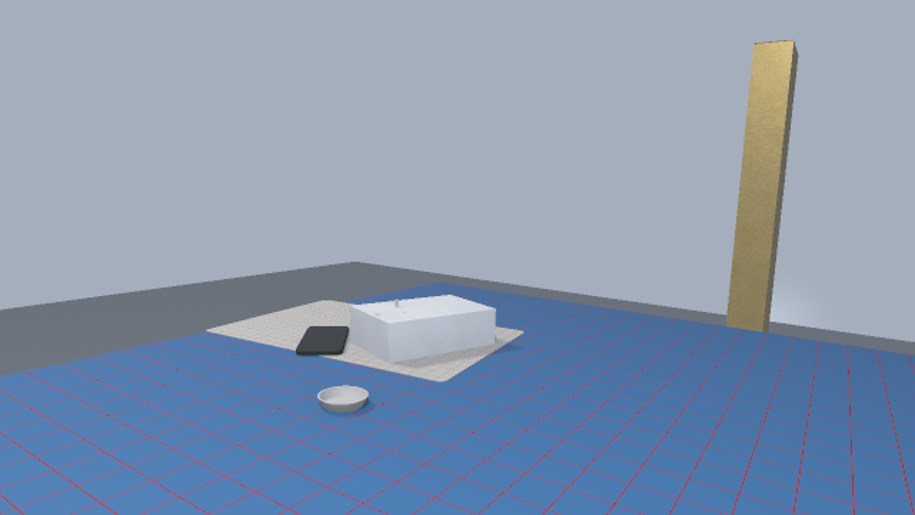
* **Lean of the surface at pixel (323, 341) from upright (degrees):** 90°
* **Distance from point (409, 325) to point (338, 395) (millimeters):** 176 millimeters
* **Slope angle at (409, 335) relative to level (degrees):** 90°
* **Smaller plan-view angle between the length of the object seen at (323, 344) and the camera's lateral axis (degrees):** 83°
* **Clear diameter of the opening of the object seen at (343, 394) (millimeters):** 54 millimeters
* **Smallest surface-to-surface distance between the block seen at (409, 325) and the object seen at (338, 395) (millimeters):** 127 millimeters
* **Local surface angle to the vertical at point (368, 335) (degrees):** 0°
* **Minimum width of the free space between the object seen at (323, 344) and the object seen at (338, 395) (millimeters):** 159 millimeters
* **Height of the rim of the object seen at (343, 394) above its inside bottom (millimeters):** 9 millimeters
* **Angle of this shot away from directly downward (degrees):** 82°
